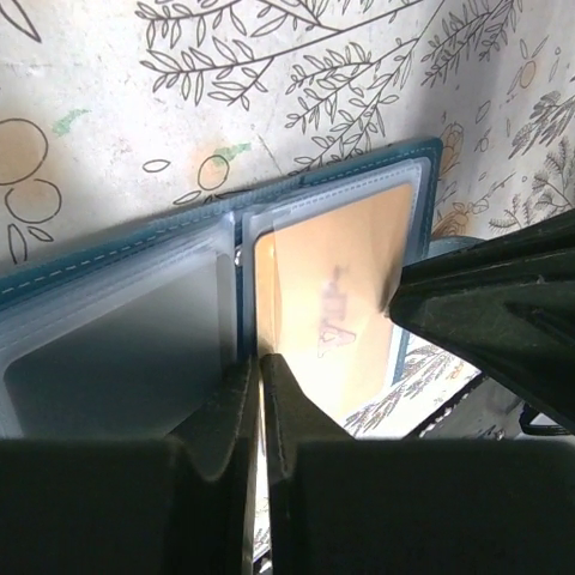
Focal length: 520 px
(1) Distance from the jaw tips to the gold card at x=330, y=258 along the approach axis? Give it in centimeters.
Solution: About 2 centimeters.
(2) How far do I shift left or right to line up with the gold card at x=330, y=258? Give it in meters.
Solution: Right by 0.02 meters.
